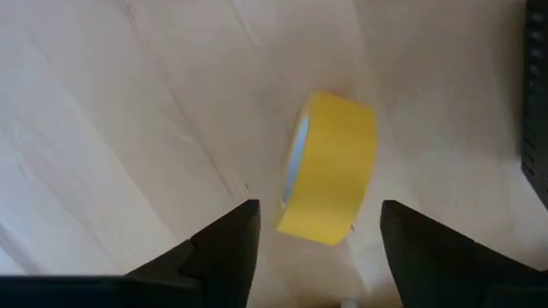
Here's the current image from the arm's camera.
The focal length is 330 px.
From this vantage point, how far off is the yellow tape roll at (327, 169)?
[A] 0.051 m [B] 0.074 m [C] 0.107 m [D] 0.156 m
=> C
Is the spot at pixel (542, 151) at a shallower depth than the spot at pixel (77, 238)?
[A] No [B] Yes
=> B
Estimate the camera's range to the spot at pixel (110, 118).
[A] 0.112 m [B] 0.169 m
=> B
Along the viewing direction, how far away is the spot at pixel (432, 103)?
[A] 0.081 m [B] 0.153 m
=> B
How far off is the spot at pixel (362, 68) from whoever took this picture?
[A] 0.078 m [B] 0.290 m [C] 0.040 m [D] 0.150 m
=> D
